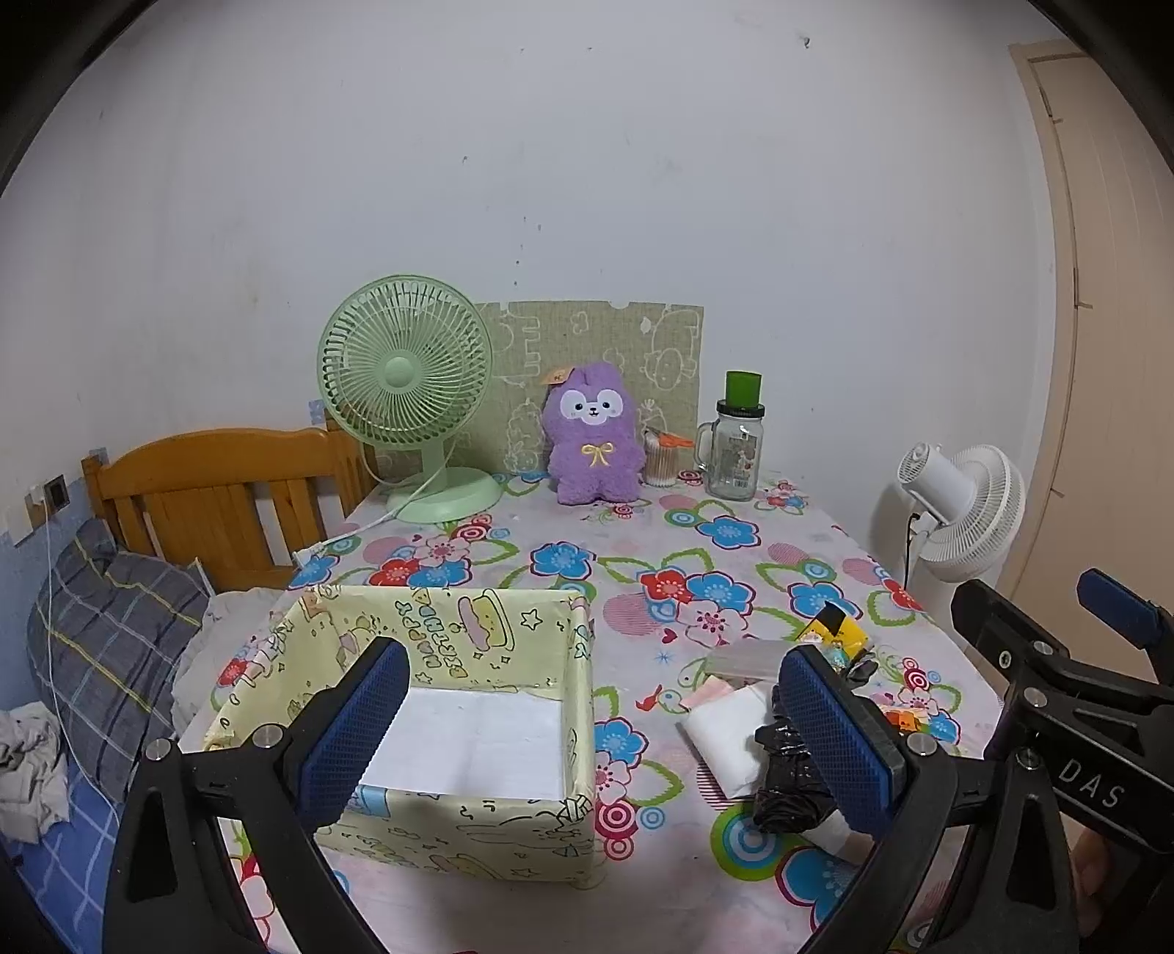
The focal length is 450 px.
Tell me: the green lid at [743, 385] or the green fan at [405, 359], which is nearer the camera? That would be the green fan.
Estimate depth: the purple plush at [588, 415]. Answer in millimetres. It's about 634 millimetres away.
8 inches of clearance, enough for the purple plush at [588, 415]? yes
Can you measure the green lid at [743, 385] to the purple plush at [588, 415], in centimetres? I'd say 22.6 centimetres.
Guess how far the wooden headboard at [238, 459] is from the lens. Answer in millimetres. It's 664 millimetres away.
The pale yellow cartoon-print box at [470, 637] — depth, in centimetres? 28.6 centimetres from the camera.
